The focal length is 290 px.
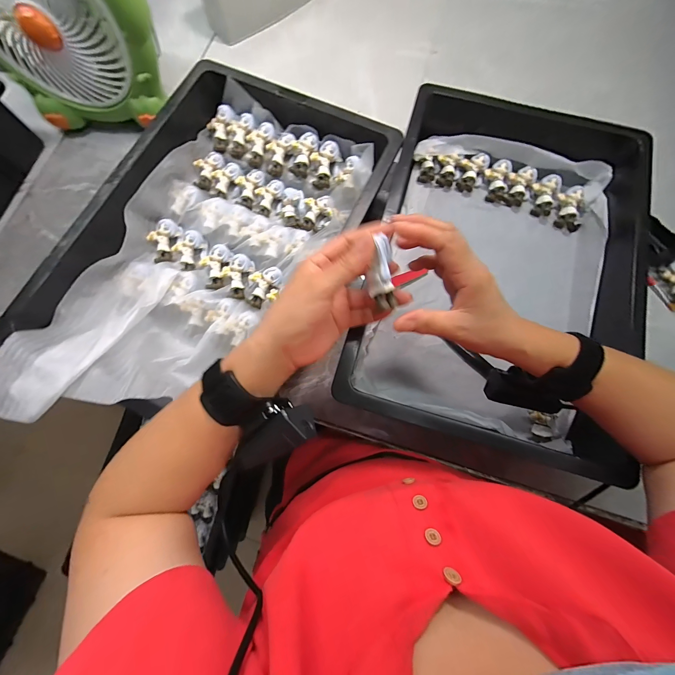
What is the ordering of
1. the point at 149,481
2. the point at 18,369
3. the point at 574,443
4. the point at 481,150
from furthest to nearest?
the point at 481,150
the point at 574,443
the point at 18,369
the point at 149,481

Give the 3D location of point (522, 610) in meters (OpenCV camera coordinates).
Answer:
(0.110, 0.162, 0.171)

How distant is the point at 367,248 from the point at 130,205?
1.136 feet

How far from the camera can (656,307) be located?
15.90 inches

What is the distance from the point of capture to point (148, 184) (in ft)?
1.250

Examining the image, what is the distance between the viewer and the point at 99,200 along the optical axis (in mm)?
342

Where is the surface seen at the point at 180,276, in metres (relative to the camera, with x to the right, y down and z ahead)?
(-0.208, -0.081, 0.382)

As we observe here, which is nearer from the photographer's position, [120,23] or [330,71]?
[120,23]

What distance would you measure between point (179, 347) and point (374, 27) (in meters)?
0.682

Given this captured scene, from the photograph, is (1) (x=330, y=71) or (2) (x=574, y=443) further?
(1) (x=330, y=71)

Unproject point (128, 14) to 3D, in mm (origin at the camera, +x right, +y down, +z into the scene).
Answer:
(-249, -385, 343)

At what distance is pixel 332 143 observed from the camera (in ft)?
1.327

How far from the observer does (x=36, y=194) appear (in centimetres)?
45.3

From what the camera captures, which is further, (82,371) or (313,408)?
(313,408)

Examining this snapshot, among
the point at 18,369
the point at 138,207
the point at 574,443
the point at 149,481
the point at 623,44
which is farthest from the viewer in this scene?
the point at 623,44

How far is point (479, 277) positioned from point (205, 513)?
818 mm

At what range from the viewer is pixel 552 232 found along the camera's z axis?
43.6 cm

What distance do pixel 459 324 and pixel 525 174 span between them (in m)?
0.349

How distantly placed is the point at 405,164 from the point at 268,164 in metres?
0.204

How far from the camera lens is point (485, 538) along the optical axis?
0.208m

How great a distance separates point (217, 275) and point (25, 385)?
0.223 metres

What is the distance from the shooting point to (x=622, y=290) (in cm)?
33.8

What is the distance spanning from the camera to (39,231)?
1.430 ft
